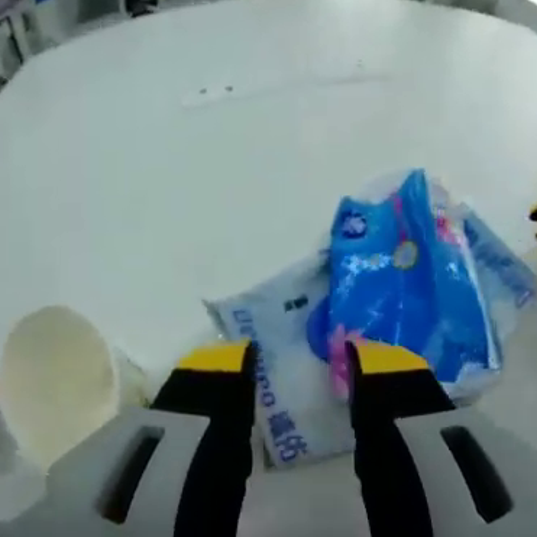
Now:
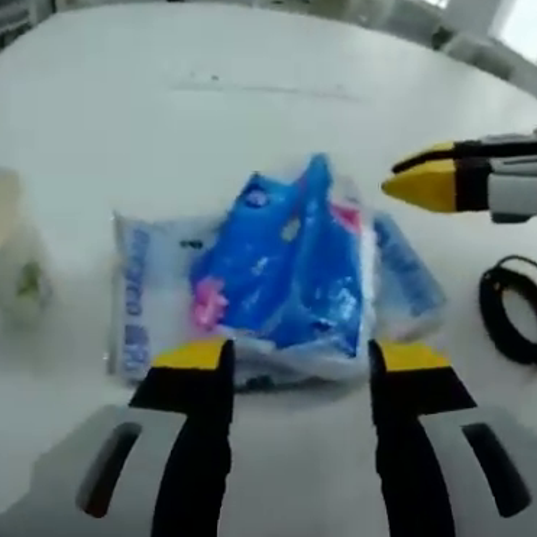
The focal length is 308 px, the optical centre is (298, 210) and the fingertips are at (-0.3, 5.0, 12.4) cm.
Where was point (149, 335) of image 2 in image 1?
[292, 417]
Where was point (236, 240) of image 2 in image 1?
[348, 282]
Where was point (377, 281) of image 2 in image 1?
[480, 284]
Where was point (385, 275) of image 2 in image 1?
[484, 275]
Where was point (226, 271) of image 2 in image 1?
[351, 319]
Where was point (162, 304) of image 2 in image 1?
[293, 381]
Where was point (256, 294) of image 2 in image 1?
[397, 333]
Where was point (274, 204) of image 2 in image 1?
[374, 230]
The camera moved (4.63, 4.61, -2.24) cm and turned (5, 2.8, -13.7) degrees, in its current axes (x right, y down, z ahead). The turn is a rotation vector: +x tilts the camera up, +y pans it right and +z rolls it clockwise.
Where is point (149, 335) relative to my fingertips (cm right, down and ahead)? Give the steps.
In image 1: (292, 417)
Lens distortion: too large to triangulate
Depth: about 14.7 cm
Right of the camera: about -8.3 cm
Down from the camera: about 6.9 cm
From the fingertips = (right, down, depth) - fingertips = (-8.3, 6.9, 14.7) - (-0.3, 5.0, 12.4) = (-8.0, 1.9, 2.3) cm
Between the fingers? no
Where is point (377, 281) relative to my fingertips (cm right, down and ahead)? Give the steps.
In image 1: (480, 284)
Lens distortion: too large to triangulate
Depth: about 20.5 cm
Right of the camera: about 5.5 cm
Down from the camera: about 4.9 cm
From the fingertips = (right, down, depth) - fingertips = (5.5, 4.9, 20.5) - (-0.3, 5.0, 12.4) = (5.8, -0.1, 8.1) cm
Between the fingers? no
